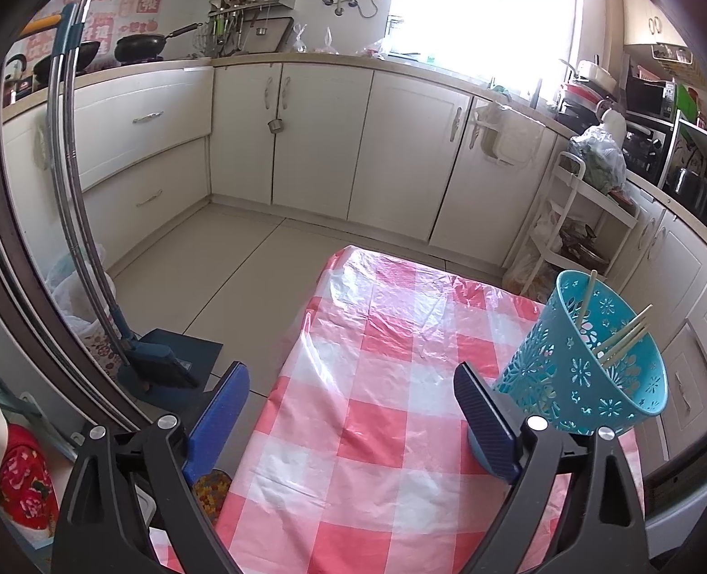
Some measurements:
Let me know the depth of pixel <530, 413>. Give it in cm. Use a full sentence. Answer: Along the camera's viewing axis, pixel <530, 413> is 14.2 centimeters out.
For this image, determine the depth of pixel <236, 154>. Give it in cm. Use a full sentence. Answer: From where the picture was taken, pixel <236, 154> is about 109.3 centimeters away.
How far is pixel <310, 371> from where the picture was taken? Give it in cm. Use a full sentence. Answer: The camera is separated from pixel <310, 371> by 24.1 centimeters.
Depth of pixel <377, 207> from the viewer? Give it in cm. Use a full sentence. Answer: Pixel <377, 207> sits 113.5 centimeters from the camera.
